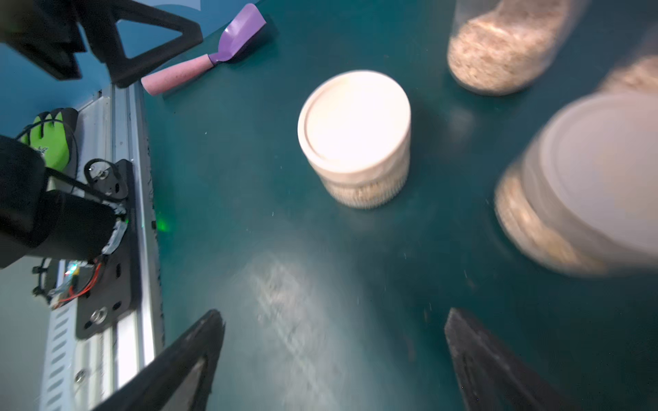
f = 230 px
Query: The jar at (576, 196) lands on which side, left or right, if the image is flipped top-to-bottom?
(A) right
(B) left
Result: A
Query: In which direction, leftward or rightward from the camera, would a sideways sweep of the lid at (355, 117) bring it into contact with the jar?
(A) leftward
(B) rightward
Result: B
Query: If a fog effect that thickens with distance were added to this image, which of the lid or the jar would stay more clearly visible?
(A) the jar
(B) the lid
Result: A
Query: Would the lid need a longer hook than the jar to pull it in to the camera?
(A) yes
(B) no
Result: A
